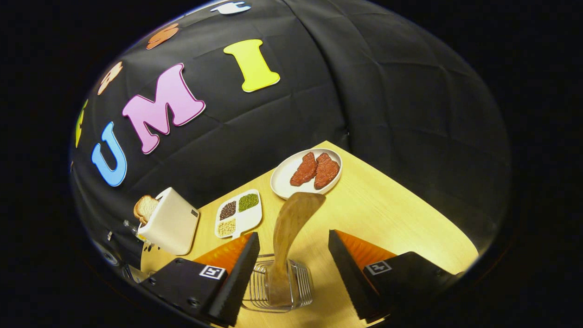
(1) Tell me if pixel <216, 197> is farther away than pixel <357, 232>. Return a boolean.
Solution: true
(2) Which is further off, the white toaster located at <171, 220> or pixel <417, 171>?
Solution: pixel <417, 171>
(3) Estimate the camera's range to pixel <262, 114>. I need it in centimeters. A rough figure will do. Just the number.
Solution: 56
(4) From the camera's point of view, how much farther is pixel <400, 154> than pixel <274, 78> in centimeters? A rough figure will do. Just the number.
Solution: 10
(5) Pixel <258, 135> is how far from the camera in centimeters? A rough figure will do. Just the number.
Solution: 58
